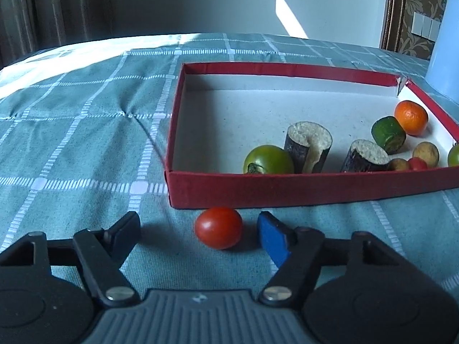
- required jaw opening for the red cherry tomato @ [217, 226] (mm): 26
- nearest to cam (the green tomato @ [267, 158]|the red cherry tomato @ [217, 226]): red cherry tomato
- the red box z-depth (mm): 272
